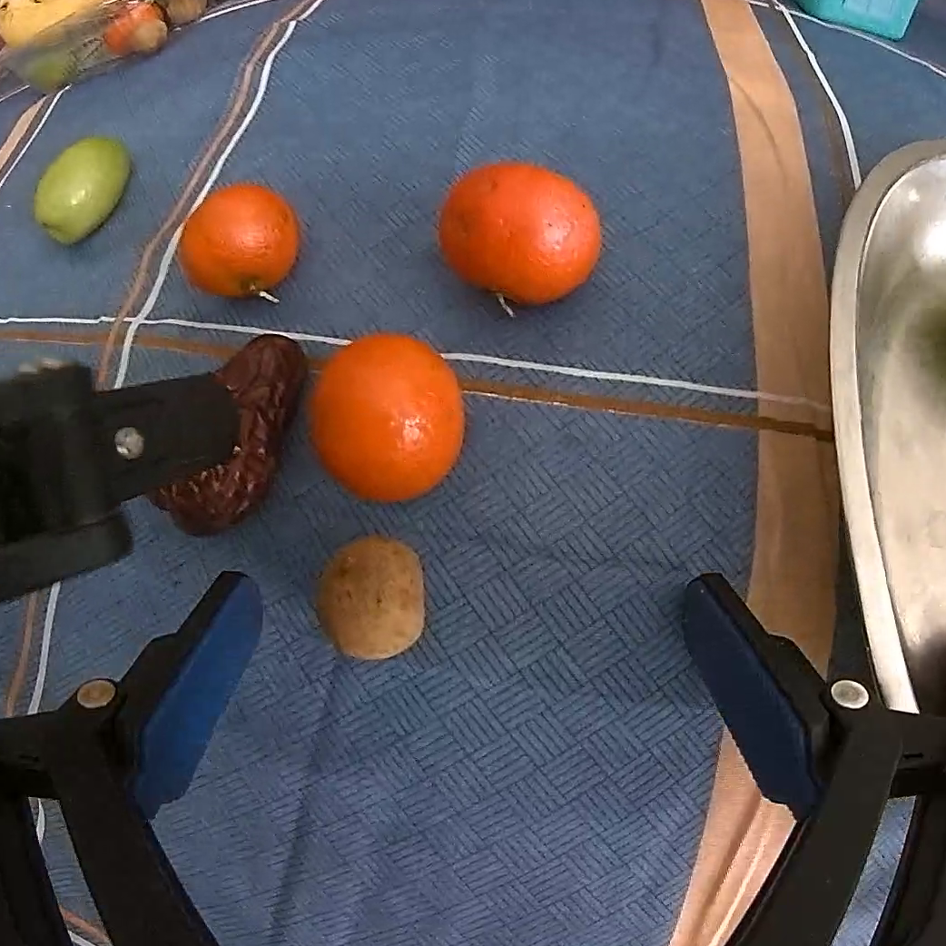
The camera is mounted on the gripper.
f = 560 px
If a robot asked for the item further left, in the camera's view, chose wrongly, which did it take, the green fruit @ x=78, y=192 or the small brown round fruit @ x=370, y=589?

the small brown round fruit

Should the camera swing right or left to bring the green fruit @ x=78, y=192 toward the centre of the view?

left

